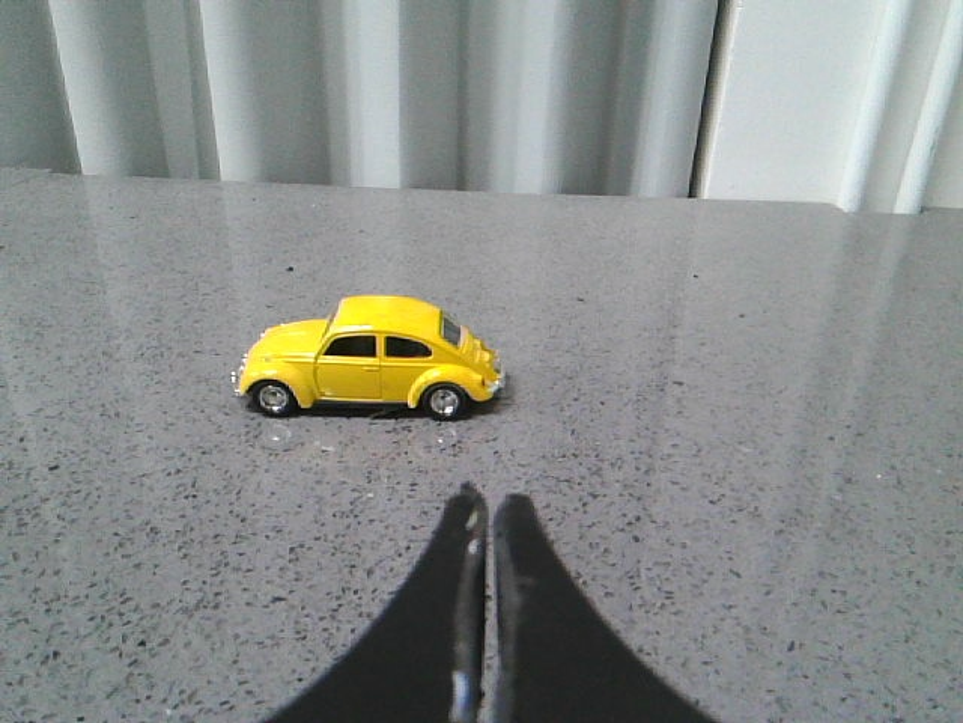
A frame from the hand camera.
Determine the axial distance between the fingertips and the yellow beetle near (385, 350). 0.18 meters
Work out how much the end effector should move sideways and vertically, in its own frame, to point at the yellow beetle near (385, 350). left 0.04 meters / down 0.03 meters
